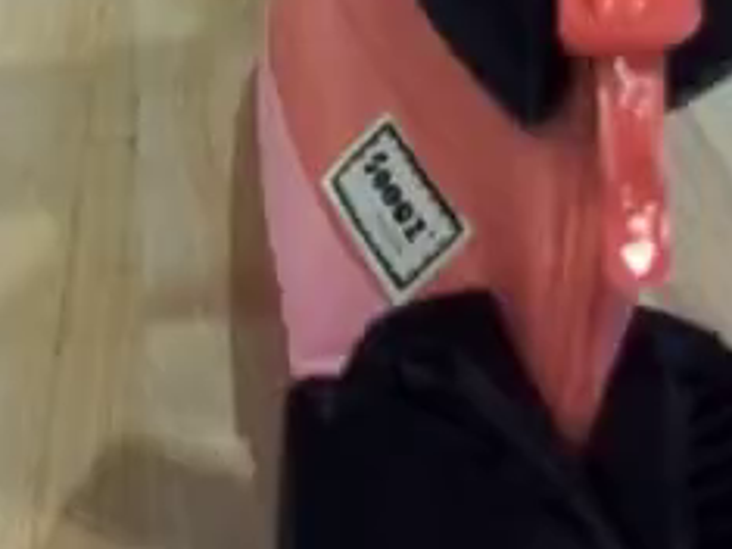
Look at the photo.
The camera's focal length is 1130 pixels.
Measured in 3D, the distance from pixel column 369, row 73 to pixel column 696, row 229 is 17.4 cm.
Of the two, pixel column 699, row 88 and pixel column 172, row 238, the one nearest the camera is pixel column 699, row 88.
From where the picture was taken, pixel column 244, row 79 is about 35.0 cm away.
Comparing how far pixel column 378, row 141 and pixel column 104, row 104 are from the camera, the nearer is pixel column 378, row 141.
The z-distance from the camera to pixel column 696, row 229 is 34.3 cm.
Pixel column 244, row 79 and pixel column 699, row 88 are 20.6 cm apart.
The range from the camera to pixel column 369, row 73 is 20.0 cm.
